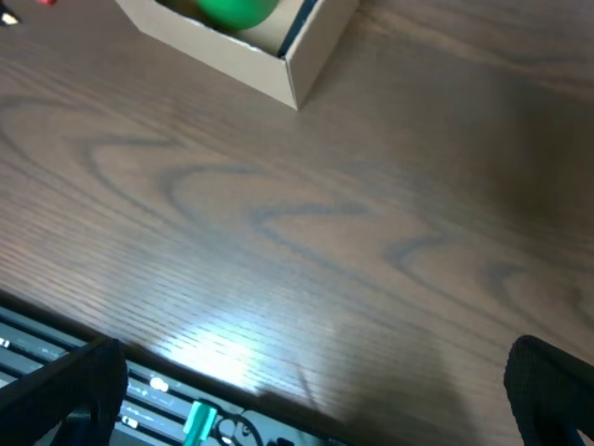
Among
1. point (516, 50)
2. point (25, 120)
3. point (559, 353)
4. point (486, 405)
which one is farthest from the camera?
point (25, 120)

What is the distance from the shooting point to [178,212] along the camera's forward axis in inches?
15.83

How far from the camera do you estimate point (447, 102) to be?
39.2cm

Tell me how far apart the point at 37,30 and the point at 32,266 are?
9.94 inches

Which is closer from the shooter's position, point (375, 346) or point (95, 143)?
point (375, 346)

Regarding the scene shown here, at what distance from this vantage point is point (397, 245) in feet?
1.249

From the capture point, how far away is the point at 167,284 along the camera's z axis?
395 millimetres

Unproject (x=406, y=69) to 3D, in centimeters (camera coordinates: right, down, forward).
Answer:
(11.1, -15.4, 40.0)

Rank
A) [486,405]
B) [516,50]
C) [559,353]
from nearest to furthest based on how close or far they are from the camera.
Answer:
[559,353], [486,405], [516,50]

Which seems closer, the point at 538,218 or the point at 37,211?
the point at 538,218

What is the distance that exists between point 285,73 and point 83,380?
0.294 metres

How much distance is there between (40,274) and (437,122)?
0.422m

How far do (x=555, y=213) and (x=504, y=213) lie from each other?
0.158 feet

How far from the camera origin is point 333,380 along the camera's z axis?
14.65 inches

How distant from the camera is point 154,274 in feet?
1.304

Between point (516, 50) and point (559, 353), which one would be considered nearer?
point (559, 353)

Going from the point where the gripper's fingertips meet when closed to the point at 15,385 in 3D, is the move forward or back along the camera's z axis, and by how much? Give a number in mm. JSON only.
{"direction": "back", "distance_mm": 24}

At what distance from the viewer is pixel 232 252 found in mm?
394

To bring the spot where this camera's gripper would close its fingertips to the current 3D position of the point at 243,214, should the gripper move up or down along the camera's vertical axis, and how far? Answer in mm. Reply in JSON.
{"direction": "up", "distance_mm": 42}

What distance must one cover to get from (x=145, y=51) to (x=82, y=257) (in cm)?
22.1

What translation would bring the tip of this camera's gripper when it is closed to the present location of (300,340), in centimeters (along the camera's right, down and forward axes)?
(0.0, 7.6, 28.4)

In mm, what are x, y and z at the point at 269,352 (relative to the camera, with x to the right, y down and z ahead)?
(-26, 122, 380)

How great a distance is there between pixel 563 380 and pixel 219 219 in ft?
1.151

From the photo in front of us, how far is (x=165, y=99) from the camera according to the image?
0.417 meters

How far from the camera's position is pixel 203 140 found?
1.340ft

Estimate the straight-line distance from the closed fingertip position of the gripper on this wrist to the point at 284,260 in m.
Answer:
0.294

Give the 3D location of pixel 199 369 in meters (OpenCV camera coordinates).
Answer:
(-0.092, 0.139, 0.384)
